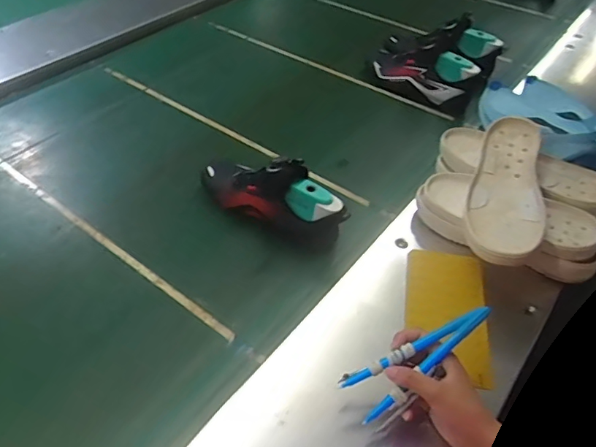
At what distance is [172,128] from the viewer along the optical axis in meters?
0.885

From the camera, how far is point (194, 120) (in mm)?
919

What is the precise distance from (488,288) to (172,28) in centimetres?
94.0

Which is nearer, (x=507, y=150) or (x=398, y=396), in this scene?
(x=398, y=396)

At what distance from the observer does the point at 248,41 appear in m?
1.134

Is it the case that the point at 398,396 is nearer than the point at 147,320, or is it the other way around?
the point at 398,396

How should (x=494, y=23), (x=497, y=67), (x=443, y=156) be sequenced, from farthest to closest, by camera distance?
(x=494, y=23), (x=497, y=67), (x=443, y=156)

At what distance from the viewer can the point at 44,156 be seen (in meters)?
0.850

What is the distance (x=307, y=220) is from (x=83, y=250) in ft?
1.071

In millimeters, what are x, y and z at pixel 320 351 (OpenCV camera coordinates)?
(26, 151, 574)

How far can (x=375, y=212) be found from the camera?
2.435 ft

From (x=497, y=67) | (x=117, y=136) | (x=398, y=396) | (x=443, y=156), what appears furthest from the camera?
(x=497, y=67)

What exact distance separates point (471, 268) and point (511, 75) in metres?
0.674

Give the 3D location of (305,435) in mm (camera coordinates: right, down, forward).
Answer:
(8, 220, 506)

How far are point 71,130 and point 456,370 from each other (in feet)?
2.536

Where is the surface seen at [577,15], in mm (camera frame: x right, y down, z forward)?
(962, -715, 1680)

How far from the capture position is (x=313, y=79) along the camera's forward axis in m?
1.083

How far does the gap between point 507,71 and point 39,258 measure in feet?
3.337

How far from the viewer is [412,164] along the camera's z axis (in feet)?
3.139

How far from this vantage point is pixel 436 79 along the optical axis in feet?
3.093

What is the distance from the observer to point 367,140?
3.307 ft

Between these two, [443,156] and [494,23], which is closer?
[443,156]

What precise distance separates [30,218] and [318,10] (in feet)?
3.021
